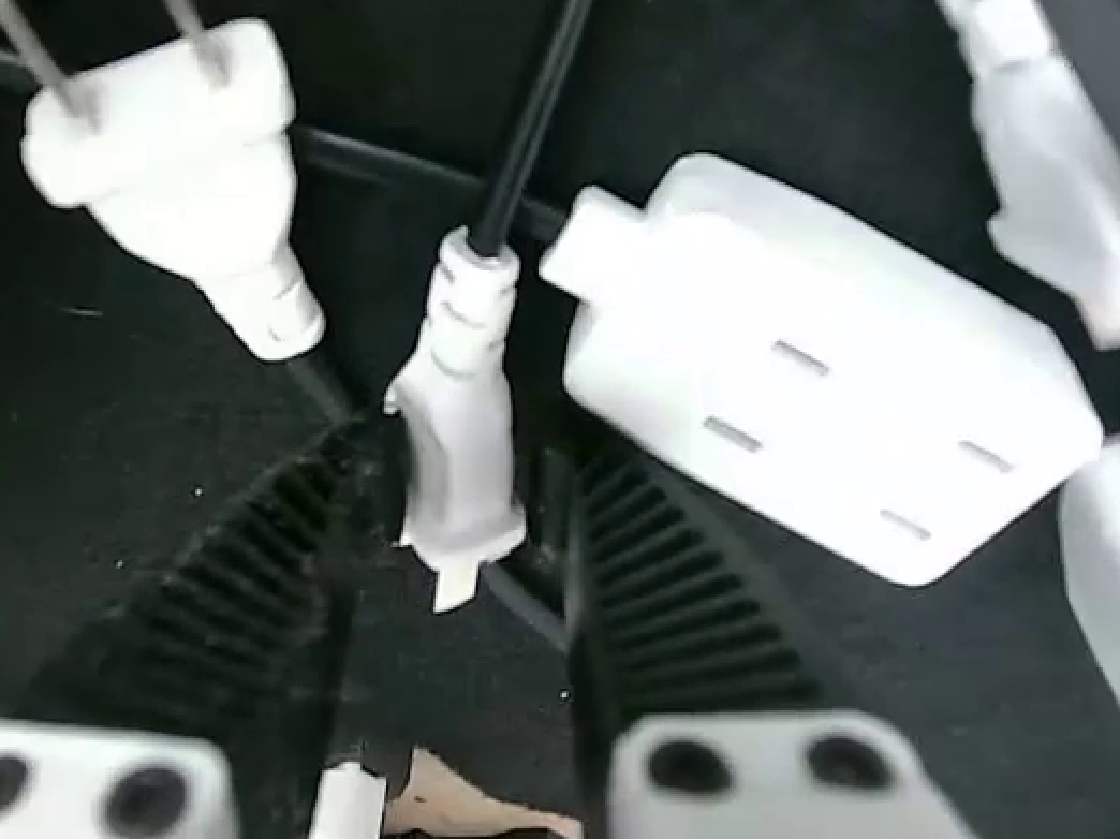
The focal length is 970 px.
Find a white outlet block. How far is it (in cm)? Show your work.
Position in the image: (835, 389)
Edge pixels: (563, 230), (1043, 497)
Size in the image = sqrt((1043 - 563)**2 + (497 - 230)**2) = 549 px
Real size ~ 5.8 cm
Distance from the camera = focal length * real size / size in the image = 970 * 5.8 / 549 = 10.2 cm
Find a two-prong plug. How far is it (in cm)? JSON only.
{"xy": [170, 155], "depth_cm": 9.7}
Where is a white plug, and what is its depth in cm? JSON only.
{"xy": [455, 419], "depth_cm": 11.5}
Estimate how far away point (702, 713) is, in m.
0.08
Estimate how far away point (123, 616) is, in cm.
9.4
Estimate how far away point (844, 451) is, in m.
0.10
